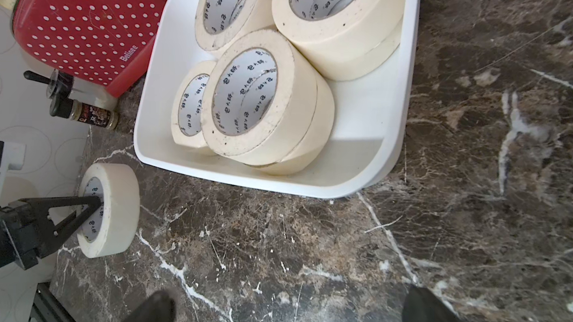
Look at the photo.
| measured fingertip distance to the shallow white plastic box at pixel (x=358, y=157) | 18 centimeters |
